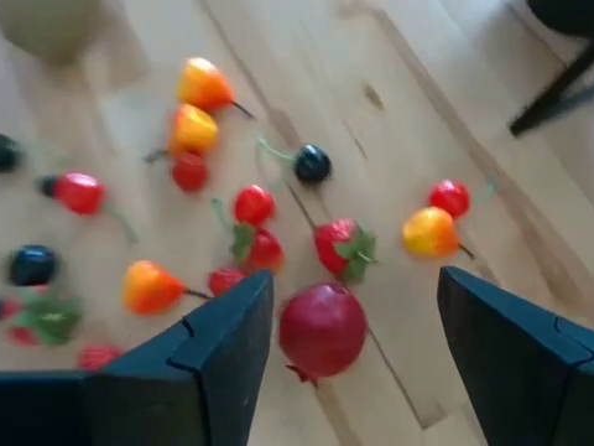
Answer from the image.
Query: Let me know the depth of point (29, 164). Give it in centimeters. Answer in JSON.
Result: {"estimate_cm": 27.1}
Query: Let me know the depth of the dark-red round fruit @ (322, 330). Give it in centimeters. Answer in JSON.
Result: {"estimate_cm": 19.8}
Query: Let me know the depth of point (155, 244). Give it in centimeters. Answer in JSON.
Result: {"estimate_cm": 25.4}
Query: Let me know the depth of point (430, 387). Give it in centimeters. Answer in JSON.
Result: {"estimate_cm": 22.6}
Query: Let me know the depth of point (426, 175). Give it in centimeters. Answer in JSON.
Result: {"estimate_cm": 26.4}
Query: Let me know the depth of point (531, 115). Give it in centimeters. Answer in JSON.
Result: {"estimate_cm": 25.3}
